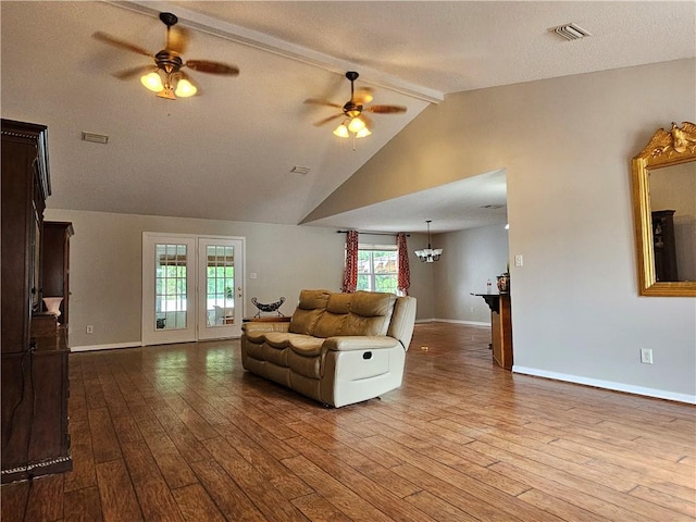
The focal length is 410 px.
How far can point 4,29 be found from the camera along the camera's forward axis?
3.30 m

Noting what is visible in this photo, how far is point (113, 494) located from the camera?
2.00 m

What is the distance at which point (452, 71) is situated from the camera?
415cm

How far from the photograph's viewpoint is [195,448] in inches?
100

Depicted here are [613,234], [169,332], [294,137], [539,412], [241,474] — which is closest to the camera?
[241,474]

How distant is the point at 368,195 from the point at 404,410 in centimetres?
398

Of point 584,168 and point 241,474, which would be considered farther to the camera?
point 584,168

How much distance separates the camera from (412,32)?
3330mm

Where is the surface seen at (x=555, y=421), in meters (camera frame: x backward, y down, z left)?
(-2.95, 1.15, -1.49)

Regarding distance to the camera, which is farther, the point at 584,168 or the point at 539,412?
the point at 584,168

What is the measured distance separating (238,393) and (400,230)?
6.53 metres

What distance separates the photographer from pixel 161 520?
5.79ft

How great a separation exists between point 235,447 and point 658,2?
3.90 meters

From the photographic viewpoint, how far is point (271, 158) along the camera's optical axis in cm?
596

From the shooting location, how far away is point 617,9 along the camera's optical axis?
2744 millimetres

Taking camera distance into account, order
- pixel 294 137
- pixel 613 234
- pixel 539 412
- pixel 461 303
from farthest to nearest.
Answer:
pixel 461 303, pixel 294 137, pixel 613 234, pixel 539 412

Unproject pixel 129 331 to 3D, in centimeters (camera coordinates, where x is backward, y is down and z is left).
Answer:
(-693, 118, 368)

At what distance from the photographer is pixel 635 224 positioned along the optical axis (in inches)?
140

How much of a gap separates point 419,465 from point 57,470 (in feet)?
6.50

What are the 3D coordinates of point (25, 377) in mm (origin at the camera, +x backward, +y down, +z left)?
(-2240, 638, 1759)

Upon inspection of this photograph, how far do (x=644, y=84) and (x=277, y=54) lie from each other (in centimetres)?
331

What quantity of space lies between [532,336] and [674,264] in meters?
1.44

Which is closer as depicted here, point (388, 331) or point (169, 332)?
point (388, 331)
